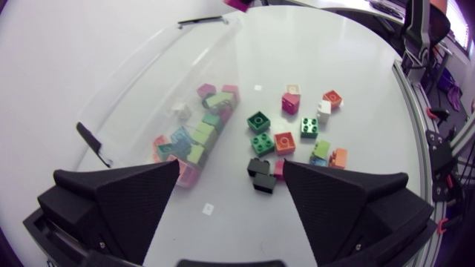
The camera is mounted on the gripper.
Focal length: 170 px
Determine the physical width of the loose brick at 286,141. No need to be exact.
34 mm
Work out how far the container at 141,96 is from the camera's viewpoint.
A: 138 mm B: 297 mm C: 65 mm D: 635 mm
B
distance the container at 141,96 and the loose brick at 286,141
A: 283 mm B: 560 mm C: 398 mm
A
